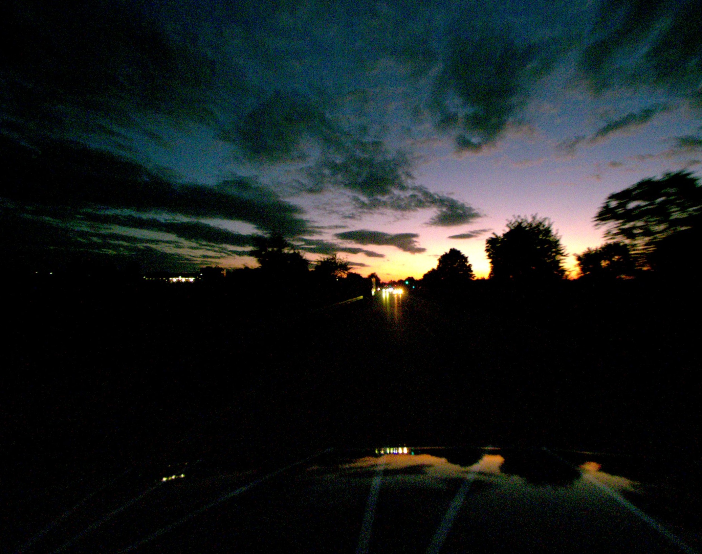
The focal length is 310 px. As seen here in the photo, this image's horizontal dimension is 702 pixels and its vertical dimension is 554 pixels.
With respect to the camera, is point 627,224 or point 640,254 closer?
point 640,254

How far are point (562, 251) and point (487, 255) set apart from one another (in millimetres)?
12014

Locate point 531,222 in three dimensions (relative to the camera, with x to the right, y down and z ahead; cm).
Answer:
(2530, -768, 4119)

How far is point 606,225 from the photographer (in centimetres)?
2505

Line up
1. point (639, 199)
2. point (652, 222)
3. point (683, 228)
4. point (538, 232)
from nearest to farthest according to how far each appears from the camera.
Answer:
point (683, 228)
point (652, 222)
point (639, 199)
point (538, 232)

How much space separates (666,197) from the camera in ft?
75.1

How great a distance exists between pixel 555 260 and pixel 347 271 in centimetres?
4922

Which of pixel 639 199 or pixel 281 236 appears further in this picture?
pixel 281 236

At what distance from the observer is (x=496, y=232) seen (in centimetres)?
4917

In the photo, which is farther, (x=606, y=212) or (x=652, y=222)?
(x=606, y=212)

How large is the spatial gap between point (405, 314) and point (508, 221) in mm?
31098

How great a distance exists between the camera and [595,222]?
26.0 metres

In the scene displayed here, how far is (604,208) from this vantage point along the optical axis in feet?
82.5

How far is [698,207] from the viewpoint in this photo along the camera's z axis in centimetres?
1915

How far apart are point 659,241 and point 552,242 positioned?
19380 millimetres

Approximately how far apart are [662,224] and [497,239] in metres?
27.3

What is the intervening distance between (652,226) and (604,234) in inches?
253

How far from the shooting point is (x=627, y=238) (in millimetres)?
25110

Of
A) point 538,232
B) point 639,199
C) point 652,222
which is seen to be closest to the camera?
point 652,222

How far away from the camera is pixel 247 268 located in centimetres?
4270

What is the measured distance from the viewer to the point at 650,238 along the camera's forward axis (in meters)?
22.0

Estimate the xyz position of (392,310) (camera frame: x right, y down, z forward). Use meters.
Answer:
(2.96, 2.45, 21.97)

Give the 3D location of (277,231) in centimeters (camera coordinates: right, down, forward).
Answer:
(-1288, -787, 5654)
